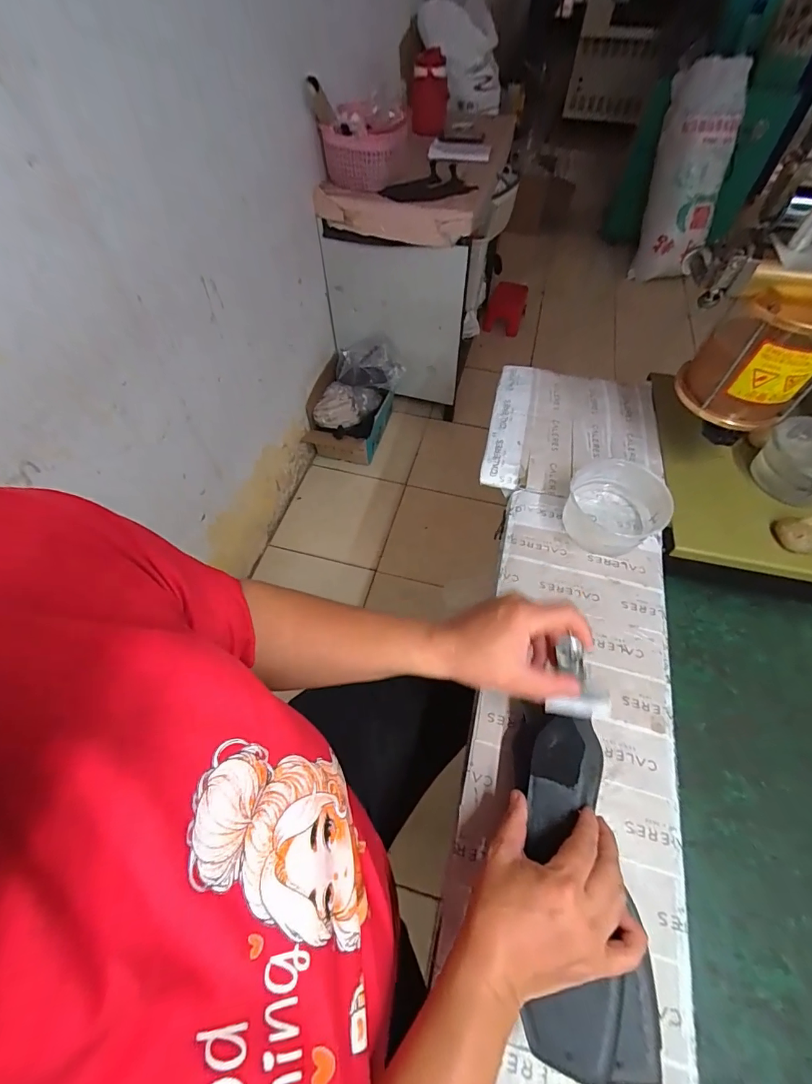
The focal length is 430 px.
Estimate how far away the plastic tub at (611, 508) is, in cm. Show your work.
Edge pixels: (563, 509), (674, 509)
Physical size: about 14.2 cm
Size in pixels = 674 - 563 = 111 px
Distance from the camera = focal length * physical size / size in pixels = 430 * 14.2 / 111 = 55.0 cm
